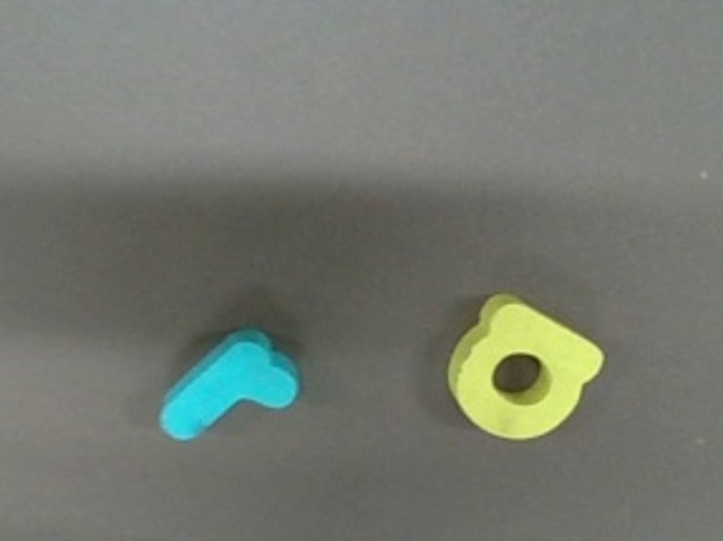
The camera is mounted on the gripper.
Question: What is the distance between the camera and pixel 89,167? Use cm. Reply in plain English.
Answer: Pixel 89,167 has a depth from the camera of 17 cm.

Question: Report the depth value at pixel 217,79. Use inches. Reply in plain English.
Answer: From the viewpoint of this photo, pixel 217,79 is 7 in away.

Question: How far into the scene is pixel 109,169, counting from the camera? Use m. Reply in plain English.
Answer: The distance from the camera to pixel 109,169 is 0.18 m.

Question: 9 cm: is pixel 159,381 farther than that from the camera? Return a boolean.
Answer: true

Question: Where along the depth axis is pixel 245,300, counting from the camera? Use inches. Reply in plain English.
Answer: The camera sees pixel 245,300 at a depth of 7 in.

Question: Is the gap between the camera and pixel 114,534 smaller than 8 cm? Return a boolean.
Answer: false

